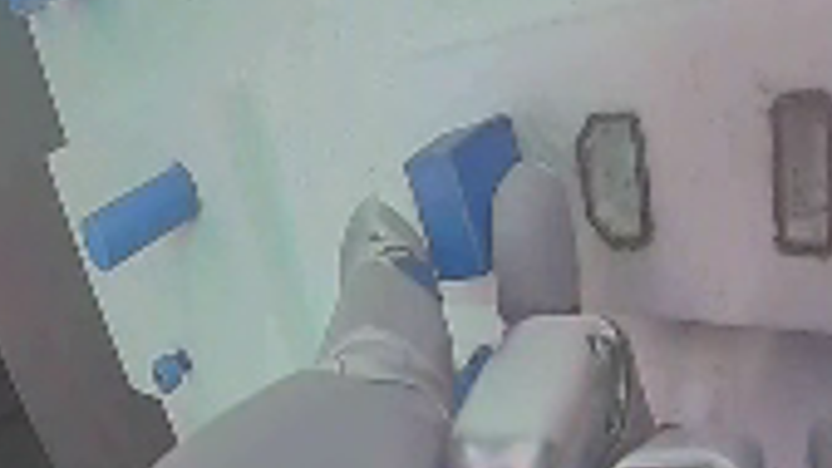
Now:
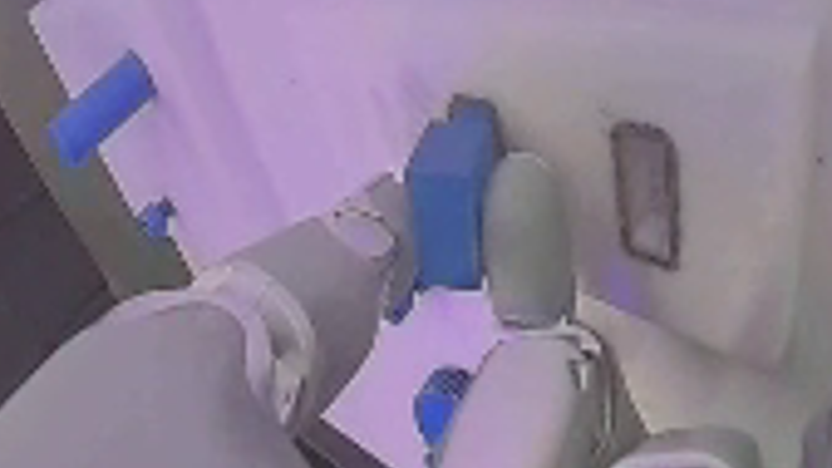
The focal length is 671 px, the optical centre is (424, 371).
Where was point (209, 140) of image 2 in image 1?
[254, 257]
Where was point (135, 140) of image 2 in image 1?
[158, 271]
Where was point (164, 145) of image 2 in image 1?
[192, 278]
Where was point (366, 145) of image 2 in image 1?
hidden
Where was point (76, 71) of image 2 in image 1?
[94, 216]
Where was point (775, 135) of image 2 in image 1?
out of view
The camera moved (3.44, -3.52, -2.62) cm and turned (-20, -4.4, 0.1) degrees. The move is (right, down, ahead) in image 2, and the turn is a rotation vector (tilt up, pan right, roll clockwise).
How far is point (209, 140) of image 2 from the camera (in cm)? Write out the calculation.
In image 1: (254, 257)
Lens distortion: too large to triangulate
Depth by eye ~ 21.4 cm
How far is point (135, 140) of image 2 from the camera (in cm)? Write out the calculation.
In image 1: (158, 271)
Lens distortion: too large to triangulate
Depth by eye ~ 26.3 cm
